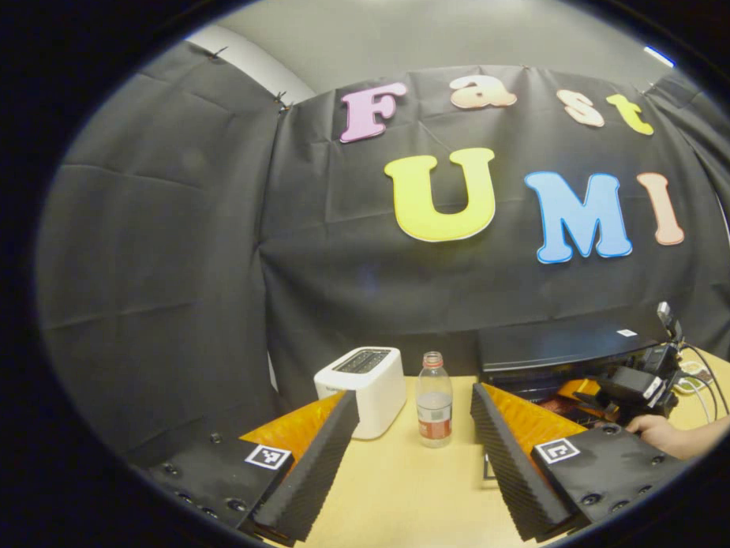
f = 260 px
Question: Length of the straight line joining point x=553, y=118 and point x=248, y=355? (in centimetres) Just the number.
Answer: 136.5

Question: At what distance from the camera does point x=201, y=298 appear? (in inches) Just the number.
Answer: 24.5

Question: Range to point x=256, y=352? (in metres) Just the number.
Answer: 0.745

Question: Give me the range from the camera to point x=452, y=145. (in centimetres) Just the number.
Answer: 68.1

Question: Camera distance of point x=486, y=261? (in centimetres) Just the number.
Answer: 63.3

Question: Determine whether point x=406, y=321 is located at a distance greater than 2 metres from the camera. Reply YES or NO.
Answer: NO

